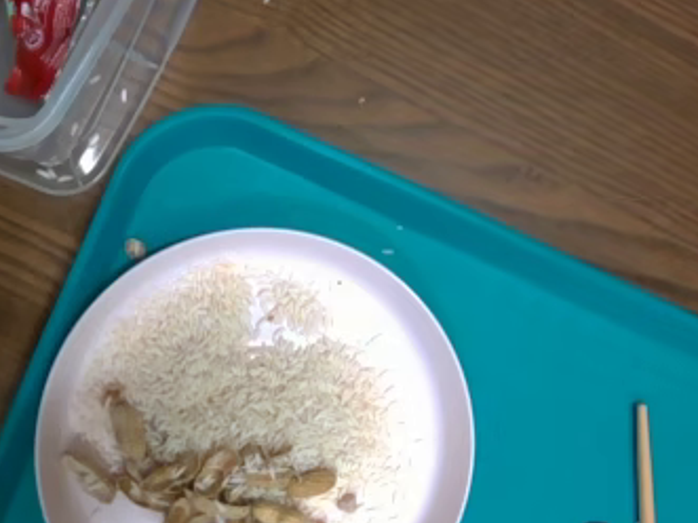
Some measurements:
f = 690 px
Between pixel <55, 100> and pixel <675, 258>, what's closest to the camera?
It's pixel <55, 100>.
